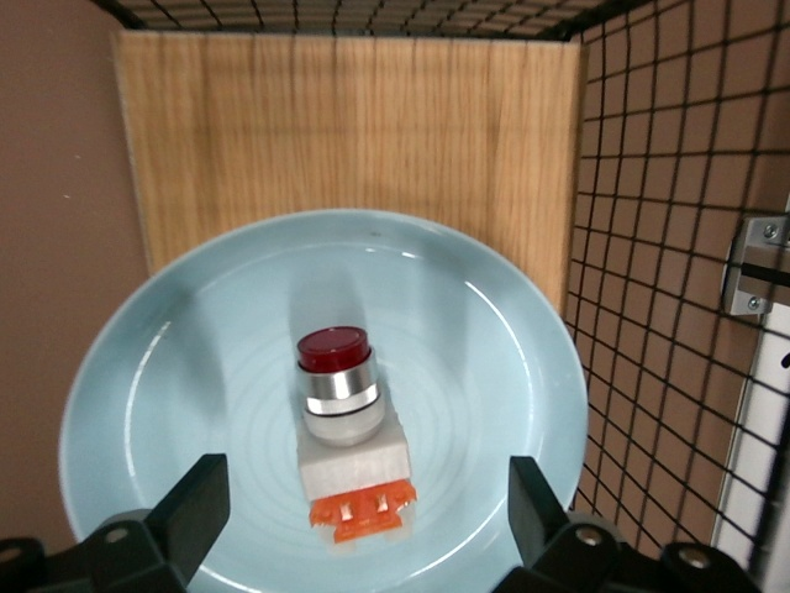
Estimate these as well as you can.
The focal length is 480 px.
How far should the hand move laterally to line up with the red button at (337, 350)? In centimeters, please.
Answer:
It comes to 1.0 centimeters to the left.
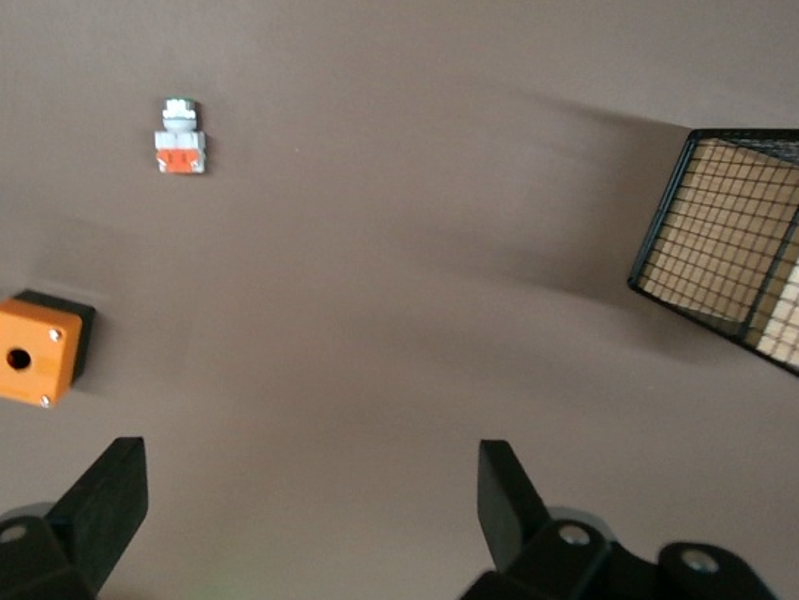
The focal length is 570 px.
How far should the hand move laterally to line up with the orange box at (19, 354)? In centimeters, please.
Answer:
It comes to 28.1 centimeters to the left.
